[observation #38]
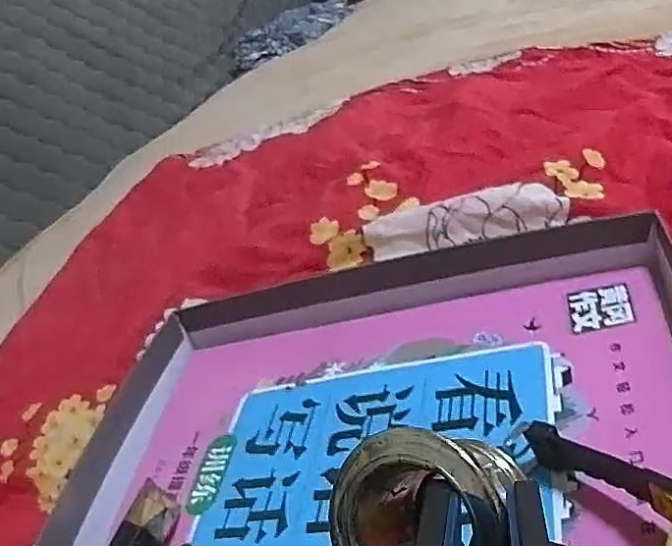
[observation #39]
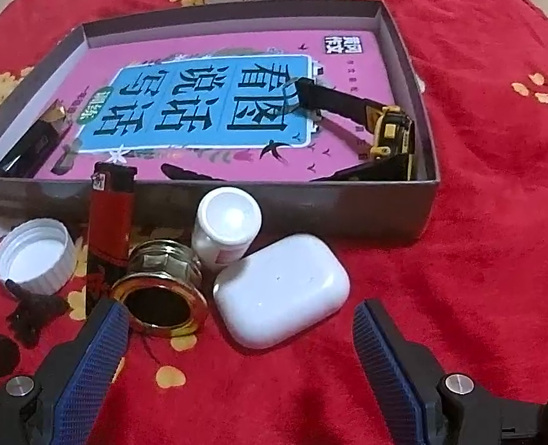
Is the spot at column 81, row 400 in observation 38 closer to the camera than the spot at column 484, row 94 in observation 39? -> No.
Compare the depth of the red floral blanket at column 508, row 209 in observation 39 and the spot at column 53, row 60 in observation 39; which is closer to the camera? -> The red floral blanket at column 508, row 209 in observation 39.
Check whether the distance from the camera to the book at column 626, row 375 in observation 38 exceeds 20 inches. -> No.
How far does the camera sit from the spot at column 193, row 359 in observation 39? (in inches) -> 6.6 inches.
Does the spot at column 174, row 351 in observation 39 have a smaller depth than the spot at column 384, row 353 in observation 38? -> Yes.
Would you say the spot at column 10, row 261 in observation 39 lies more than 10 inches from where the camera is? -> No.
